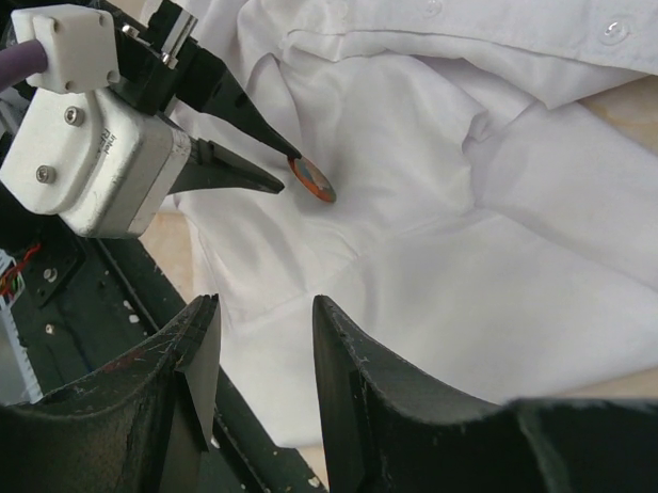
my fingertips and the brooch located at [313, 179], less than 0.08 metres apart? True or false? false
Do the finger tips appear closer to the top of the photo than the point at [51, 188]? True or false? false
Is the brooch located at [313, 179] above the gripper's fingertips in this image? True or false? true
